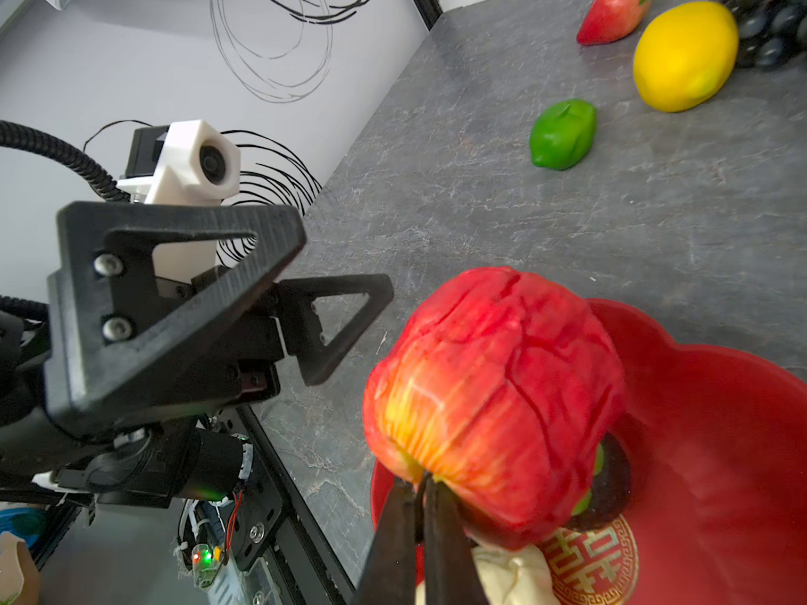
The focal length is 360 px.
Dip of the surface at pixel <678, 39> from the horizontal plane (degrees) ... 19
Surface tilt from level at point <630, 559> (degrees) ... 3
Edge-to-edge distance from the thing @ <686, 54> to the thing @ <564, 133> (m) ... 0.033
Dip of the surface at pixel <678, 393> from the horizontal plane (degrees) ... 52
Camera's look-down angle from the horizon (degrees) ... 44
